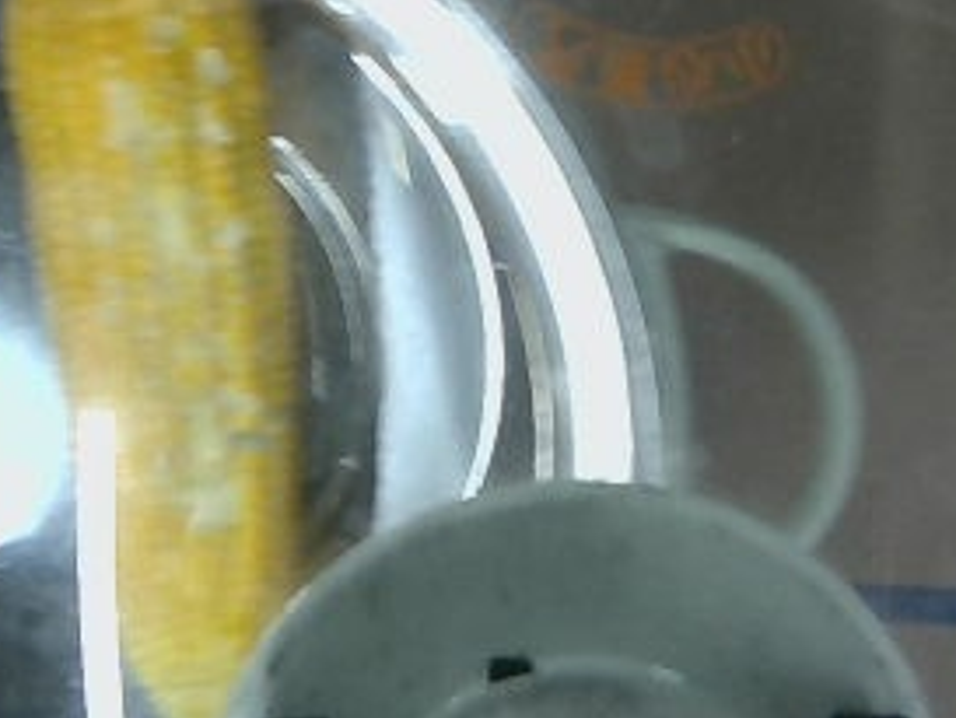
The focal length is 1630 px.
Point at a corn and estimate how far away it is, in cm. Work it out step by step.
Pixel: (127, 29)
Endpoints: (60, 358), (292, 321)
Span in pixels = sqrt((292 - 60)^2 + (358 - 321)^2) = 235 px
True span ≈ 4.6 cm
Depth = focal length * true span / span in pixels = 1630 * 4.6 / 235 = 31.9 cm
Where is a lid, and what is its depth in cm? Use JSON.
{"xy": [432, 26], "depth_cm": 26.3}
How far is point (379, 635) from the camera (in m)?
0.150
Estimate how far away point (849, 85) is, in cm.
40.3
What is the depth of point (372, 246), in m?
0.341
